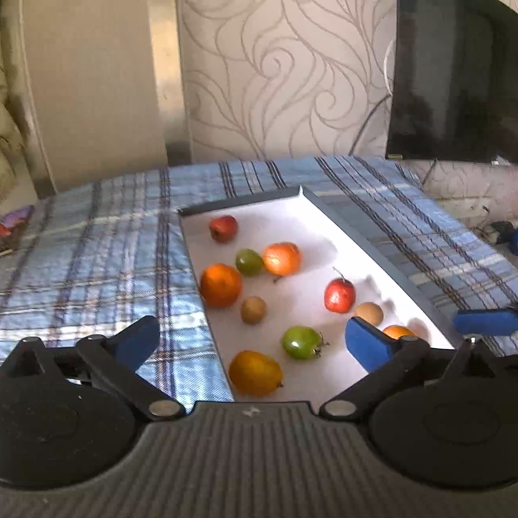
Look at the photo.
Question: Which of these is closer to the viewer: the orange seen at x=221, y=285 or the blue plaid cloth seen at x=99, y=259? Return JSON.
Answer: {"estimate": "orange"}

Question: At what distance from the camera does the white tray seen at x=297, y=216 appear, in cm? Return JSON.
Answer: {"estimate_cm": 40.0}

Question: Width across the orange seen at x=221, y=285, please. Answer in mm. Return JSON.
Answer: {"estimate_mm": 38}

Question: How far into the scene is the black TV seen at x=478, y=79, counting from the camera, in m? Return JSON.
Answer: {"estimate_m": 0.527}

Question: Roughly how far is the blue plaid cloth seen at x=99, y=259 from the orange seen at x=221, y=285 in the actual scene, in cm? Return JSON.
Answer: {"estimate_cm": 19.3}

